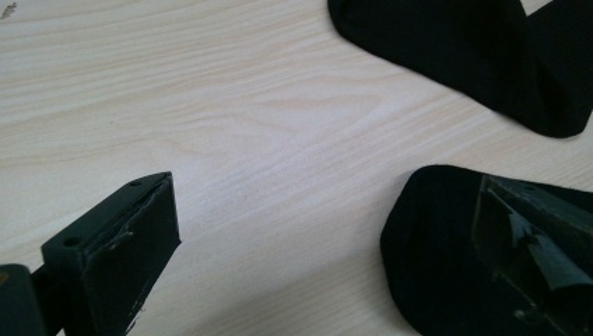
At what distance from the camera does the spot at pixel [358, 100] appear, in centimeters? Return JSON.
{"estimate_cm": 17.9}
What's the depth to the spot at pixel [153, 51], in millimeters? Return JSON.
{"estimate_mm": 184}
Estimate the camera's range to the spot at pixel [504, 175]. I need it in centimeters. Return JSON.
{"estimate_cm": 16.4}
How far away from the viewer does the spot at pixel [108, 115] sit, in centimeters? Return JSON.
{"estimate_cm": 16.0}
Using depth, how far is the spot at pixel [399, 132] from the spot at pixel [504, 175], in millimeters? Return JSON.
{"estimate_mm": 61}
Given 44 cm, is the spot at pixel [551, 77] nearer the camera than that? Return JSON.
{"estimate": true}
